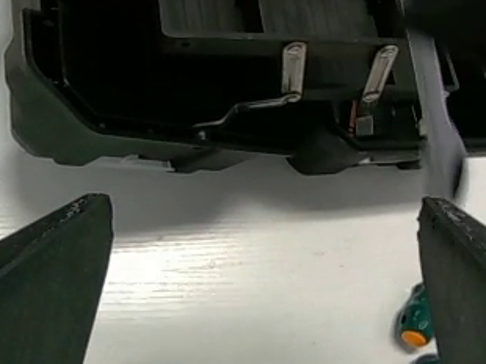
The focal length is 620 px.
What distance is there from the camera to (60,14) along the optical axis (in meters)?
0.353

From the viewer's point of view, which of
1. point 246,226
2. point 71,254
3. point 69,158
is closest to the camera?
point 71,254

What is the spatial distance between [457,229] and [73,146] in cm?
30.4

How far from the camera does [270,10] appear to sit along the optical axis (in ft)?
1.208

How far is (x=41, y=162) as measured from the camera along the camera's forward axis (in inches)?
19.44

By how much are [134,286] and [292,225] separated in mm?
152

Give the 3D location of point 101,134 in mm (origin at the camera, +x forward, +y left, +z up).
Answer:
(348, 79, 27)

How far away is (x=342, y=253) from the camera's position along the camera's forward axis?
0.570 metres

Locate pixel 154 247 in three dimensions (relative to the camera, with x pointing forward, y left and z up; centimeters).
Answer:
(50.6, 7.1, -5.2)

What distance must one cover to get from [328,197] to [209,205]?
0.119 m

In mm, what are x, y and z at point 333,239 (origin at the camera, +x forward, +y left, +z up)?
(571, -84, -53)

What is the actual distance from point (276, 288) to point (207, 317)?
67mm

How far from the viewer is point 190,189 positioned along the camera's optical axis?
1.750ft

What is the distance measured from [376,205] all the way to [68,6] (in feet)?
1.176

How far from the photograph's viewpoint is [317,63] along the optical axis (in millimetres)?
390

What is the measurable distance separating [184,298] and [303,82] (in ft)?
0.675

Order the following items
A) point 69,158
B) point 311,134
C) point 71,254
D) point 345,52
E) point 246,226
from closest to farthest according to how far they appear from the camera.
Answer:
1. point 71,254
2. point 345,52
3. point 69,158
4. point 311,134
5. point 246,226

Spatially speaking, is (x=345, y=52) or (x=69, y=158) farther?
(x=69, y=158)

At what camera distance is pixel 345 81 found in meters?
0.412

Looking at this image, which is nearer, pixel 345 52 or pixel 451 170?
pixel 451 170

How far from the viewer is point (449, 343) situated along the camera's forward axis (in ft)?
0.399

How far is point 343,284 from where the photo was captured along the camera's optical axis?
56.1 centimetres

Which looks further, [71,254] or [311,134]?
[311,134]
